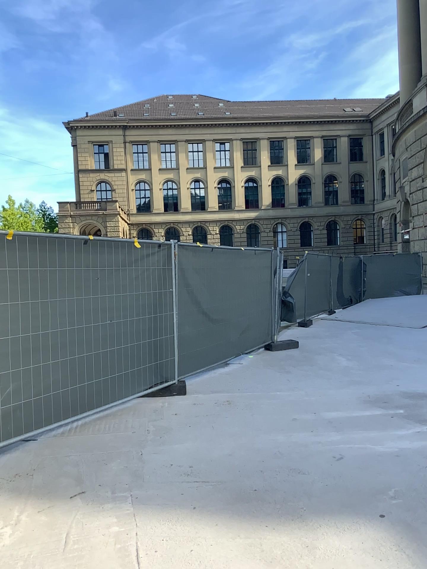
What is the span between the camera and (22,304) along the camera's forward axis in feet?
14.8

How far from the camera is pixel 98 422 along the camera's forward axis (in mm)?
4859

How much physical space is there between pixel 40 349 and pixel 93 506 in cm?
187

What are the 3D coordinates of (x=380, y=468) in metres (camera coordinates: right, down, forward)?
(1.32, 1.50, 3.71)

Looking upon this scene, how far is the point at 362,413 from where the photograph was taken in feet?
16.3

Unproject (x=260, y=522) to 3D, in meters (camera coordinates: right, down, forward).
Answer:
(0.30, 1.54, 2.97)

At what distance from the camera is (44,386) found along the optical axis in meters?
4.56

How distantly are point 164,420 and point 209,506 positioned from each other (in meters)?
1.82

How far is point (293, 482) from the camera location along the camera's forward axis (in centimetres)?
350

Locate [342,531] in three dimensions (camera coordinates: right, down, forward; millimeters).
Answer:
(786, 1532, 2861)

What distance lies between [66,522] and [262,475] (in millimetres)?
1447

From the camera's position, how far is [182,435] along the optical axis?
4477 millimetres

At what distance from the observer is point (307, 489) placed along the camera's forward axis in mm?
3393

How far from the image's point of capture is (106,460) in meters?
3.94

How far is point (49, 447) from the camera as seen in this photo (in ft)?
13.8
